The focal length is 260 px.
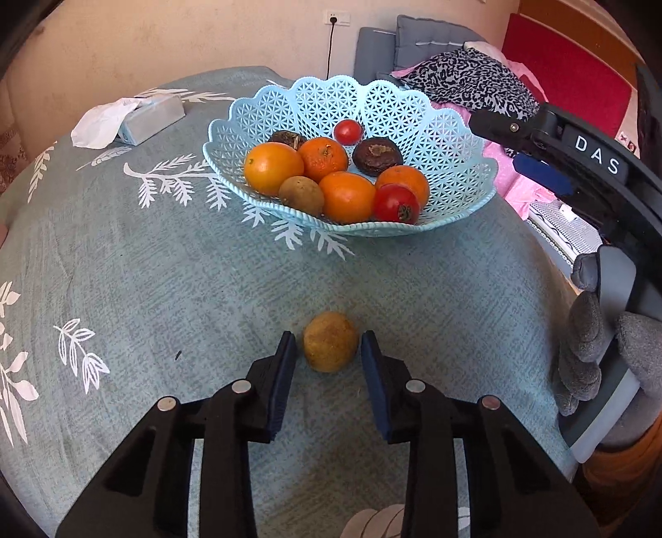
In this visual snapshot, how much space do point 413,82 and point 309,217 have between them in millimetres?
1406

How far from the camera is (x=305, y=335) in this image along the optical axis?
115 mm

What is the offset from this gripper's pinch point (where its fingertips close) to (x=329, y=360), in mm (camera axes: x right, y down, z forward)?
(1, 4, -22)

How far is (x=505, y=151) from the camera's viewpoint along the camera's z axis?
2.607ft

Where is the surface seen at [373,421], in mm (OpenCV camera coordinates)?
(21, 69, 103)

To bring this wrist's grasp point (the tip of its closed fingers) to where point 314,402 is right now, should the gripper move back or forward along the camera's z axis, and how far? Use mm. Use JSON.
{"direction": "back", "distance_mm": 24}

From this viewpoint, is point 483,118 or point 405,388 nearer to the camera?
point 405,388

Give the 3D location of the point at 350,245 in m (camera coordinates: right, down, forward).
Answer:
(0.015, -0.018, 0.165)

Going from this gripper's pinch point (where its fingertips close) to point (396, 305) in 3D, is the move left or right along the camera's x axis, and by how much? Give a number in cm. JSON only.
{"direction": "right", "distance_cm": 3.9}

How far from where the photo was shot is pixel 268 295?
0.462 feet

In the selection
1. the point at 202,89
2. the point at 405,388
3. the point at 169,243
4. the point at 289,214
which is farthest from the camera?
the point at 202,89

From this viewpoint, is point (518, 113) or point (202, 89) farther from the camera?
point (518, 113)

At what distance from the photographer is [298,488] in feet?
0.269

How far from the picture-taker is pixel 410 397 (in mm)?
70

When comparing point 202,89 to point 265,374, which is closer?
point 265,374

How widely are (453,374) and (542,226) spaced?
4.114 feet

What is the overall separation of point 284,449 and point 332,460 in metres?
0.022

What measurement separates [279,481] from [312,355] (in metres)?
0.063

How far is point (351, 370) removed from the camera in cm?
11.7

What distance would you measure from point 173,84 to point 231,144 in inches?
15.77

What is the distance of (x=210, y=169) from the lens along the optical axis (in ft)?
0.665

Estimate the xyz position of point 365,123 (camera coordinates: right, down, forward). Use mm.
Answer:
(39, -155, 230)

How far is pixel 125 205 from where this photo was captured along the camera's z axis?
0.172m

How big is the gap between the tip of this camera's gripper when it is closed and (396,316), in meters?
0.040

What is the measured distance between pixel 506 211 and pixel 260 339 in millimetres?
231

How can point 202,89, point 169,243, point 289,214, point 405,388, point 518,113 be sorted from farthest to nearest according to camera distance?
point 518,113, point 202,89, point 169,243, point 289,214, point 405,388

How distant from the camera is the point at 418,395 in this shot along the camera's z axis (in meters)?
0.070
